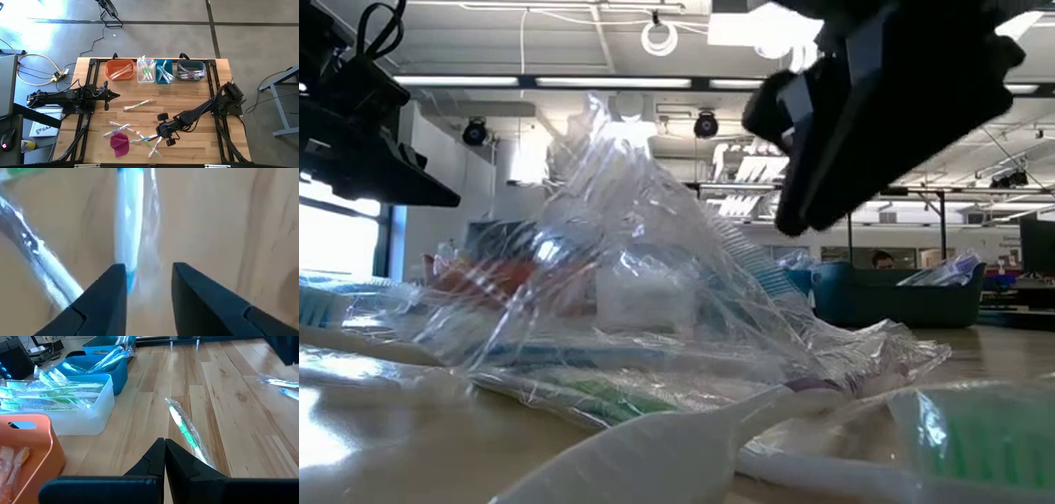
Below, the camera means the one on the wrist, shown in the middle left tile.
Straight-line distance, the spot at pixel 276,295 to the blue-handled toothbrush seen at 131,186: 8.8 cm.
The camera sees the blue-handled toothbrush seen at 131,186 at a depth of 16.3 cm.
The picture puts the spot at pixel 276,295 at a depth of 17.3 cm.
